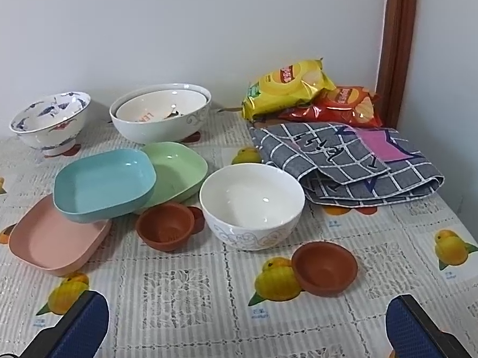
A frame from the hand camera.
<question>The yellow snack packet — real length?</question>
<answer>16.8 centimetres.</answer>
